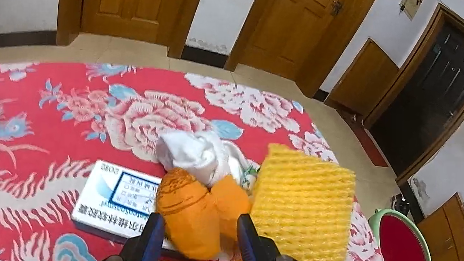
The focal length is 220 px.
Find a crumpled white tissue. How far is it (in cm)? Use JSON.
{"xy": [192, 151], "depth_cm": 15.0}
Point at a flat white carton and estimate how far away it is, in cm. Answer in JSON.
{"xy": [113, 197], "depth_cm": 13.6}
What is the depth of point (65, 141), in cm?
17.2
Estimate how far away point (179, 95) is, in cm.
26.7
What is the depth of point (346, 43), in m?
1.463
